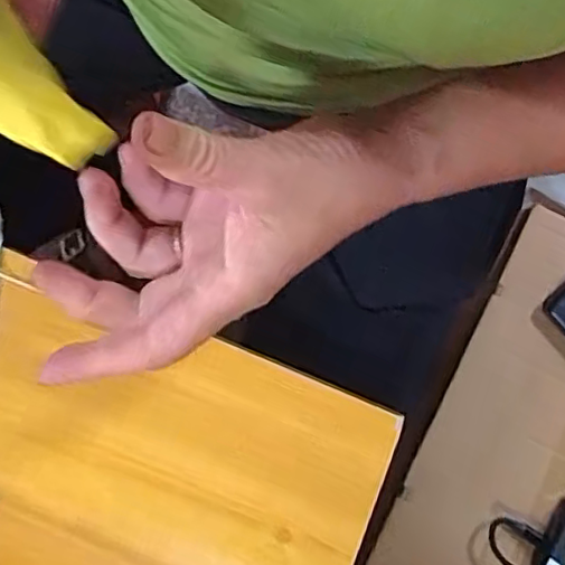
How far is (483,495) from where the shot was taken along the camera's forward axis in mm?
675

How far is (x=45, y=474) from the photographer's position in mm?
373

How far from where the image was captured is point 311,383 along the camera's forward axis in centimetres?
36.5

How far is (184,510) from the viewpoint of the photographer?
37.1 centimetres

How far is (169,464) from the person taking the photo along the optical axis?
0.371 metres

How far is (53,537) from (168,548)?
0.059 metres

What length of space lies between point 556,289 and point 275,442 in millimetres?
412

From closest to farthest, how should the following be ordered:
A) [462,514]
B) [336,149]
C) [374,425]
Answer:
[336,149] → [374,425] → [462,514]

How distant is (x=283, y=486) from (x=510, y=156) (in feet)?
0.676

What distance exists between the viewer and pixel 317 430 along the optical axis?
1.191 feet

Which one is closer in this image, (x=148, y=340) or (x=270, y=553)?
(x=148, y=340)

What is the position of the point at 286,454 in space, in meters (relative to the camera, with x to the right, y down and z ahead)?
(0.005, 0.085, 0.366)

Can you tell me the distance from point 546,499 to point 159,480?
0.444m

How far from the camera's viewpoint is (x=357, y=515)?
1.178 ft

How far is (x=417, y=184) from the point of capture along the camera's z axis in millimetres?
263

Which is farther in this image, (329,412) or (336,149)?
(329,412)

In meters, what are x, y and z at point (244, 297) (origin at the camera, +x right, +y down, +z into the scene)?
(-0.013, 0.003, 0.255)

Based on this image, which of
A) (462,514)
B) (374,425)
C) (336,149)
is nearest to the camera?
(336,149)

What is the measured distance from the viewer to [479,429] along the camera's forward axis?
68.6 cm

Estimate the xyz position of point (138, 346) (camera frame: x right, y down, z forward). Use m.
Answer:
(-0.051, 0.020, 0.257)

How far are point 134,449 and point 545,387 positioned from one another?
1.497 ft

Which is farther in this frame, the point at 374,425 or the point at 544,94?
the point at 374,425

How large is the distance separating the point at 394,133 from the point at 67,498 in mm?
251
